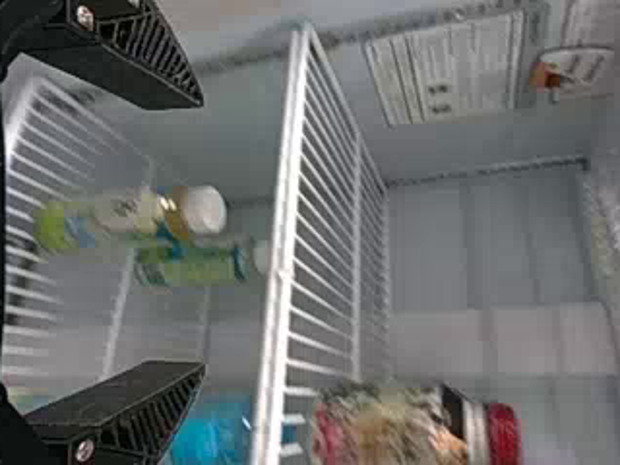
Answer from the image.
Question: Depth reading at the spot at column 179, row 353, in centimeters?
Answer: 59.4 centimeters

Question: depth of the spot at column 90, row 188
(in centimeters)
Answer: 52.8 centimeters

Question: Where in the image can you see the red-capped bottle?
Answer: column 396, row 427

